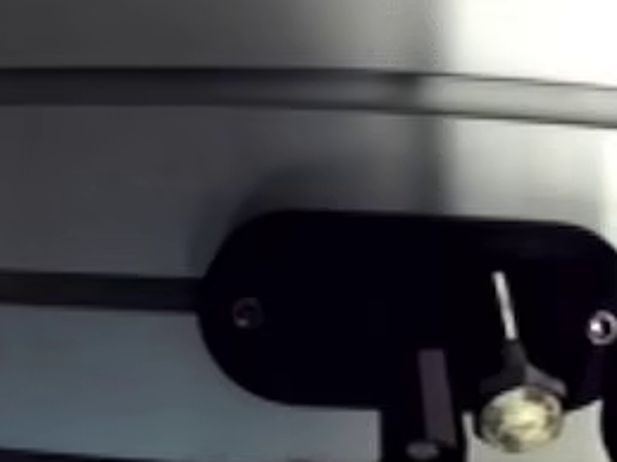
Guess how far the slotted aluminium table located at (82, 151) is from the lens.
21.1 cm.
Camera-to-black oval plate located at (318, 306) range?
20.5 cm.
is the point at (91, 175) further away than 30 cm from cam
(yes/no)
No.
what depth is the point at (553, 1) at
19.6 cm.
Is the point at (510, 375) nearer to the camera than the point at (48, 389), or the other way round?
The point at (510, 375).
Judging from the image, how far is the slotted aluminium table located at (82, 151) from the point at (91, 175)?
0.6 cm.
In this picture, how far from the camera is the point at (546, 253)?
20.4 cm.
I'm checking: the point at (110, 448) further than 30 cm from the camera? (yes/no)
No.
